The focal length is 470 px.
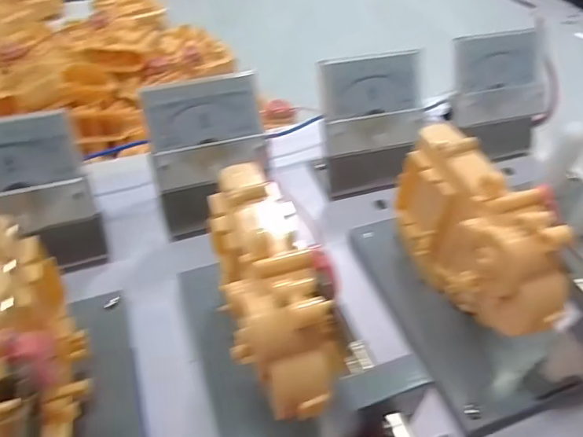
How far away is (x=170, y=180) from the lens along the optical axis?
255 millimetres

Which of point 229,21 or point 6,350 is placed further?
point 229,21

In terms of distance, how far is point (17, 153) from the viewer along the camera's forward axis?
8.99 inches

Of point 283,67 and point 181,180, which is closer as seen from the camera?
point 181,180

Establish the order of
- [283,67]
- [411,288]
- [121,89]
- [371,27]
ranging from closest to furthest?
[411,288] → [121,89] → [283,67] → [371,27]

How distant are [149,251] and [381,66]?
0.572 ft

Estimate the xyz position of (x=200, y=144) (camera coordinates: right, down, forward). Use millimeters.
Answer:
(-50, -41, 259)

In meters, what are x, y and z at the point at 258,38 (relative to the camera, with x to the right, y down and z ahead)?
(-0.042, -0.226, 0.590)

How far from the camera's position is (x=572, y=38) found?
61.5cm

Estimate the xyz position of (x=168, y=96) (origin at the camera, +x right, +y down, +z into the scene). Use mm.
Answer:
(-64, -64, 245)

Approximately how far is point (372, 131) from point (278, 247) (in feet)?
0.47

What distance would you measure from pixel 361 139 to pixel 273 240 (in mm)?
137

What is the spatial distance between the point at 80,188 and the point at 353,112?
0.514 feet

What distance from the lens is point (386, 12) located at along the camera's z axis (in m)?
0.66

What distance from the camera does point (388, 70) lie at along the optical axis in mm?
284

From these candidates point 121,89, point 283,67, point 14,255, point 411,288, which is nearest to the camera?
point 14,255

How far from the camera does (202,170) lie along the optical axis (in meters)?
0.26

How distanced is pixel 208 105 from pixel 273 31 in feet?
1.29

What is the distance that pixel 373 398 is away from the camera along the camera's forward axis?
5.16 inches

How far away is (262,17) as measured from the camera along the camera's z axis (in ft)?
2.02

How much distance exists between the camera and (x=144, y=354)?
8.84 inches

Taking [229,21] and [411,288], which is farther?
[229,21]
